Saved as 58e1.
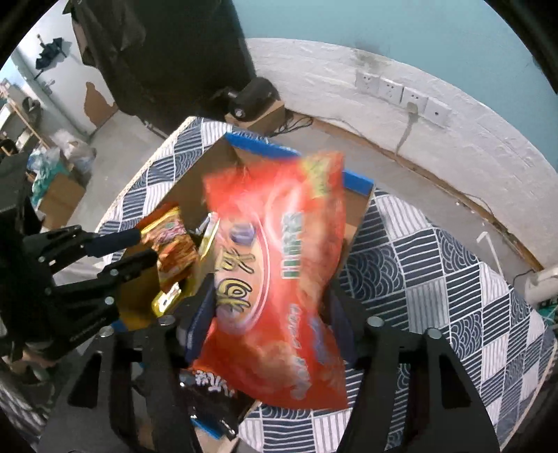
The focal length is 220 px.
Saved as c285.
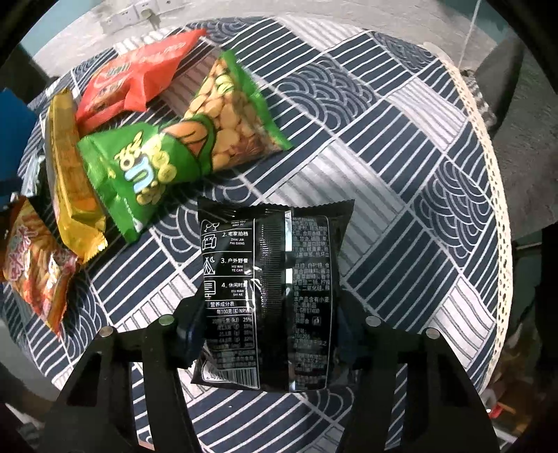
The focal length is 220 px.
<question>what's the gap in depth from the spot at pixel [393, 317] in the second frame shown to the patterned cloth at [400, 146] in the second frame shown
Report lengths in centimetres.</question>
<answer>~2.3cm.</answer>
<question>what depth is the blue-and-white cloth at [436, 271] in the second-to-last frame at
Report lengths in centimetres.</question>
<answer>~23.1cm.</answer>
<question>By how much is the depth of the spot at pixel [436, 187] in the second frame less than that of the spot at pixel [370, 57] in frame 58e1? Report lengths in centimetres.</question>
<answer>33.2cm.</answer>
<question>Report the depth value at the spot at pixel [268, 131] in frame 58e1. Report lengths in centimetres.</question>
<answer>~91.8cm.</answer>
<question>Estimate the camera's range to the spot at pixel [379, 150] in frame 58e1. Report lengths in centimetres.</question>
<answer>~77.1cm.</answer>
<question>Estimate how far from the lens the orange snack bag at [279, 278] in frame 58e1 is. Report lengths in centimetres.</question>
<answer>~10.4cm.</answer>
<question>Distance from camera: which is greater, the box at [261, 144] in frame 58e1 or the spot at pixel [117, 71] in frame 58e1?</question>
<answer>The spot at pixel [117, 71] in frame 58e1.</answer>
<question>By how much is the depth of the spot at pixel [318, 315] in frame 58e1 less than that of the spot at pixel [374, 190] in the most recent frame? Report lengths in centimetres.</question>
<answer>3.7cm.</answer>
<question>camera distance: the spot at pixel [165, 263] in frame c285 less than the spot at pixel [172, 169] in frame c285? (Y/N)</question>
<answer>N.</answer>
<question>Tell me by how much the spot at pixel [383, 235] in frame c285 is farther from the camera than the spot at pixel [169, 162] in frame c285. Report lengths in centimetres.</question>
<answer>~3.1cm.</answer>
